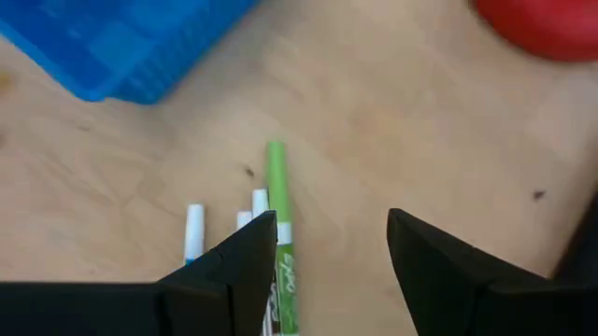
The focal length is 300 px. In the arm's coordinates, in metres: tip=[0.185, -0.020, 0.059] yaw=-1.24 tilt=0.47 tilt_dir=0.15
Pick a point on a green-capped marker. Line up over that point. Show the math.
Green-capped marker: at (277, 200)
Going straight down, the gripper lands at: (306, 213)
Offset right in the image ≈ -0.017 m
Offset up in the image ≈ 0.008 m
Image right, in the arm's axes = (cos(yaw), sin(yaw)) = (cos(-1.24), sin(-1.24)) = (0.325, -0.946)
Image up, in the arm's axes = (-sin(yaw), cos(yaw)) = (0.946, 0.325)
Move = offset right × image right + offset up × image up = -0.017 × (0.325, -0.946) + 0.008 × (0.946, 0.325) = (0.002, 0.019) m
New position = tip + move = (0.185, -0.020) + (0.002, 0.019) = (0.187, -0.001) m
Distance to move = √(0.002² + 0.019²) = 0.019 m
Already lined up (within 0.02 m)? 0.019 < 0.02, so yes
